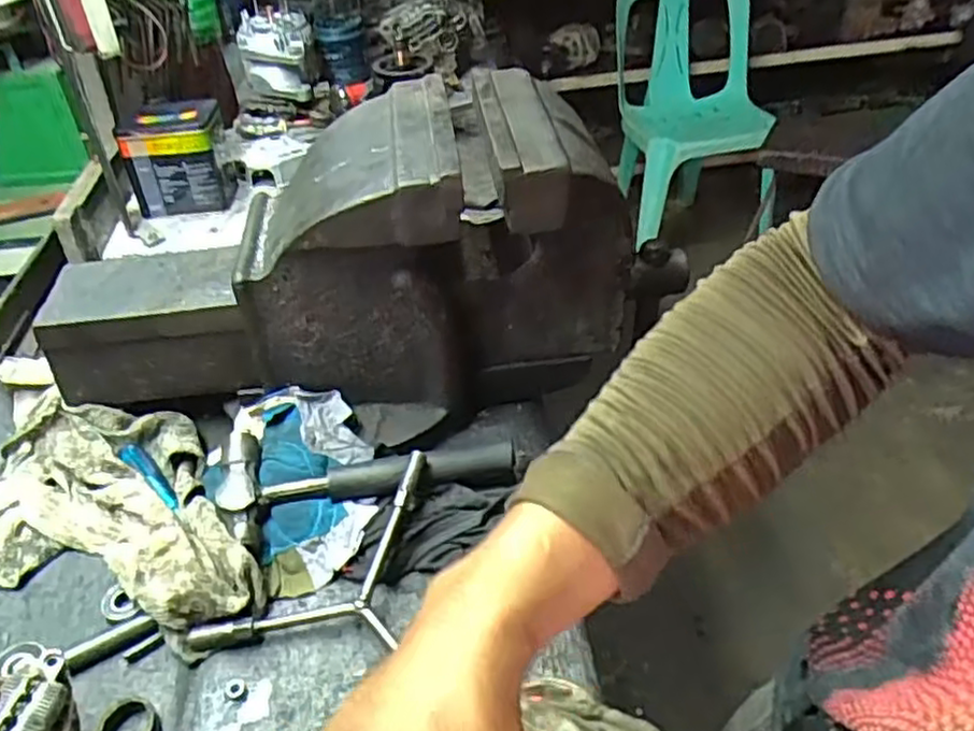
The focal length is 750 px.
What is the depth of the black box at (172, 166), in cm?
102.1
